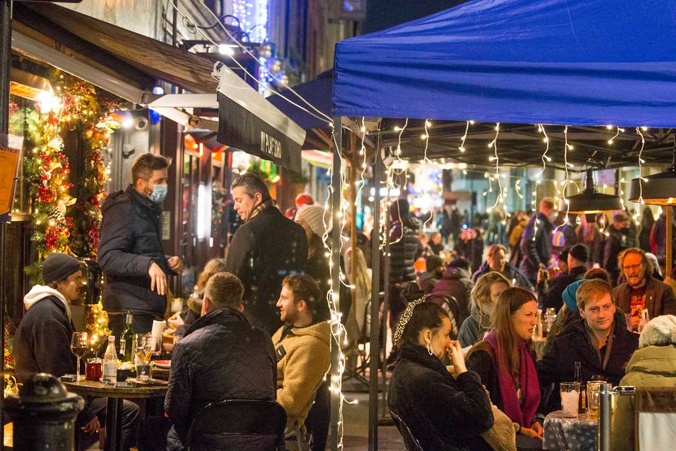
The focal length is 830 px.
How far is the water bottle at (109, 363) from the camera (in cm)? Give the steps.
Endpoints: (112, 335), (108, 384)
Actual size ≈ 31.9 cm
Size in the image = √((112 - 108)² + (384 - 335)²) = 49 px
Depth = focal length · actual size / size in the image = 830 · 31.9 / 49 = 540.3 cm
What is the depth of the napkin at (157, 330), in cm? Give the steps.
Endpoints: (162, 320), (158, 341)
Actual size ≈ 15.6 cm
Size in the image = √((162 - 158)² + (341 - 320)²) = 21 px
Depth = focal length · actual size / size in the image = 830 · 15.6 / 21 = 616.6 cm
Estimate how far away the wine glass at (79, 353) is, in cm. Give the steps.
Endpoints: (80, 331), (78, 381)
Actual size ≈ 32.1 cm
Size in the image = √((80 - 78)² + (381 - 331)²) = 50 px
Depth = focal length · actual size / size in the image = 830 · 32.1 / 50 = 532.9 cm
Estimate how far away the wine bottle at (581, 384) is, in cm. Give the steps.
Endpoints: (576, 361), (584, 413)
Actual size ≈ 31.1 cm
Size in the image = √((584 - 576)² + (413 - 361)²) = 53 px
Depth = focal length · actual size / size in the image = 830 · 31.1 / 53 = 487.0 cm
